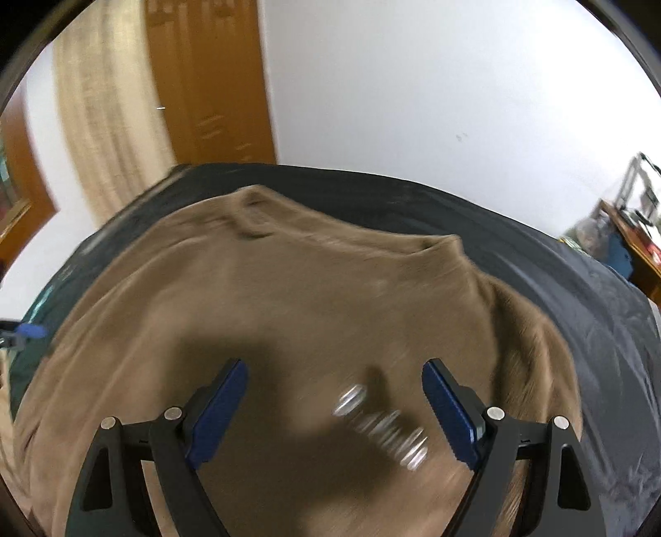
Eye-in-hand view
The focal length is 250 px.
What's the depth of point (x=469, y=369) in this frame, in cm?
roughly 14.4 cm
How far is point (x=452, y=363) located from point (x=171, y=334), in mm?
roughly 209 mm
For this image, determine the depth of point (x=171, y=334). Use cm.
roughly 17.2 cm
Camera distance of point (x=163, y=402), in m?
roughly 0.136 m
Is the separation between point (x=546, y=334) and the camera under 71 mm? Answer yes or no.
no
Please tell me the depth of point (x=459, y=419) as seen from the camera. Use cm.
roughly 7.1 cm
